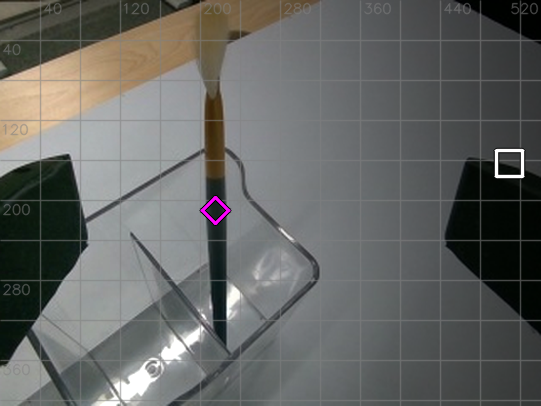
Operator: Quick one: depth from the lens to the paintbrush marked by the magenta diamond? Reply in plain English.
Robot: The depth is 137 mm.
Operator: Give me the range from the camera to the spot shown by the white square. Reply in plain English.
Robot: 306 mm.
